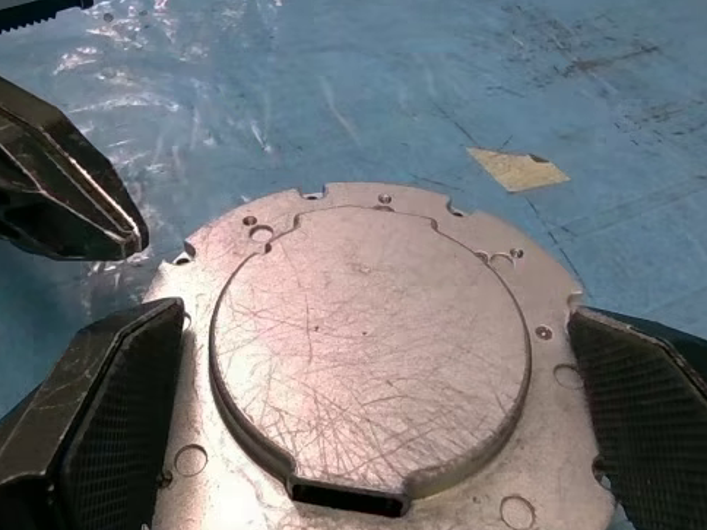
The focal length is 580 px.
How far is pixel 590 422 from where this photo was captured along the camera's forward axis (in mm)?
93

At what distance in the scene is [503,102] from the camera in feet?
0.768

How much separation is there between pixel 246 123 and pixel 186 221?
0.056 metres

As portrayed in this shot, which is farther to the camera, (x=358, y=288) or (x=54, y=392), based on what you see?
(x=358, y=288)

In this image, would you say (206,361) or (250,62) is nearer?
(206,361)

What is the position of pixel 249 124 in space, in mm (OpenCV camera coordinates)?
(-40, -54, 219)

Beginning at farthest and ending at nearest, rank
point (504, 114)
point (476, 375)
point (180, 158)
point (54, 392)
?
point (504, 114)
point (180, 158)
point (476, 375)
point (54, 392)

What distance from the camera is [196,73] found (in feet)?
0.797

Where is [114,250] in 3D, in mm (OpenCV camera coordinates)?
(-46, -3, 108)

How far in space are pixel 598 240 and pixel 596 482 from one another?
4.42 inches

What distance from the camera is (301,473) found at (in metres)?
0.077

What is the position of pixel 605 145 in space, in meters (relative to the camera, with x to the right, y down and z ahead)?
(0.091, -0.044, 0.217)

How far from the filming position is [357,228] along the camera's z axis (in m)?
0.111

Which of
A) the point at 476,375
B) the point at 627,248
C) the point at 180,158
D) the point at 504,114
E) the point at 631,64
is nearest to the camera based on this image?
the point at 476,375

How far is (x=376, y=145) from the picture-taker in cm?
21.3

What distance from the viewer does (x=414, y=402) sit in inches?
3.38

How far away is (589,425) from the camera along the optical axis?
3.64 inches

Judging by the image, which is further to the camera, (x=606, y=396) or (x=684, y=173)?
(x=684, y=173)

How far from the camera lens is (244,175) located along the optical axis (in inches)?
7.86

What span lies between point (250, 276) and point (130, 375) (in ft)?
0.103

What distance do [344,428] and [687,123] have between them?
208 millimetres

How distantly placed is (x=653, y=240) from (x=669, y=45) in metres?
0.135
